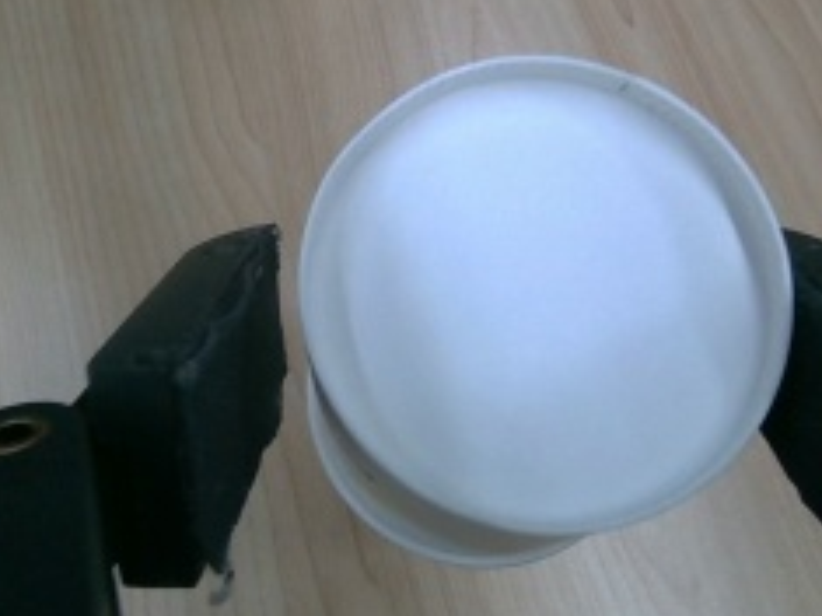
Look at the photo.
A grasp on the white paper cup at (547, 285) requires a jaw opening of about 5 centimetres.
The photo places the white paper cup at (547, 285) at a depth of 9 centimetres.
